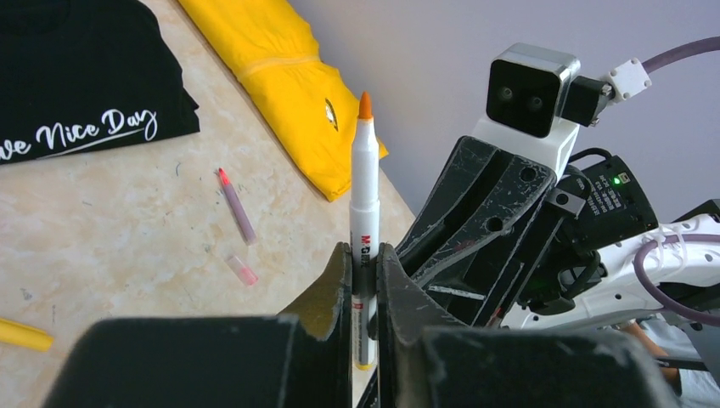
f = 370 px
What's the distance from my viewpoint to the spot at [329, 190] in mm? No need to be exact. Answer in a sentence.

The spot at [329, 190] has a depth from the camera of 591 millimetres.

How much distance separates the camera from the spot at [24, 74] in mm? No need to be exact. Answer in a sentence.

The distance between the lens and the spot at [24, 74] is 322 millimetres.

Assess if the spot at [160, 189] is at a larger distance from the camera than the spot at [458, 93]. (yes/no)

No

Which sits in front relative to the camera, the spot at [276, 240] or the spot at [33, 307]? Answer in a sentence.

Out of the spot at [276, 240] and the spot at [33, 307], closest to the camera is the spot at [33, 307].

